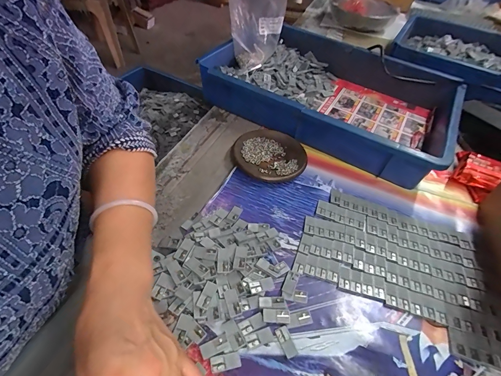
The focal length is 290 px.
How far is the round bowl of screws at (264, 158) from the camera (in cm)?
46.4
